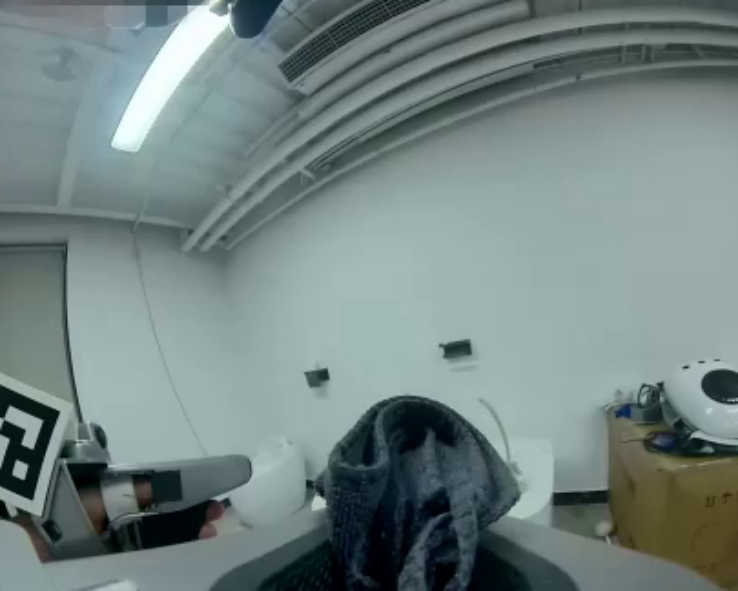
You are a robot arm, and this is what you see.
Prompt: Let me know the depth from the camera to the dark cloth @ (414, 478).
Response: 0.07 metres

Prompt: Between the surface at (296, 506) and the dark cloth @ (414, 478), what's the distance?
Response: 2.44 metres

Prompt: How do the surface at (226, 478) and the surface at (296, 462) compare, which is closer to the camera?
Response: the surface at (226, 478)

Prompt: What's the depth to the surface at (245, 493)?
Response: 1.60 metres

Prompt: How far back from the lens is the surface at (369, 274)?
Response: 2.01 metres

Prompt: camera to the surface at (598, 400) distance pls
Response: 1.14 metres

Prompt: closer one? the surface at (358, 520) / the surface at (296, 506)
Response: the surface at (358, 520)

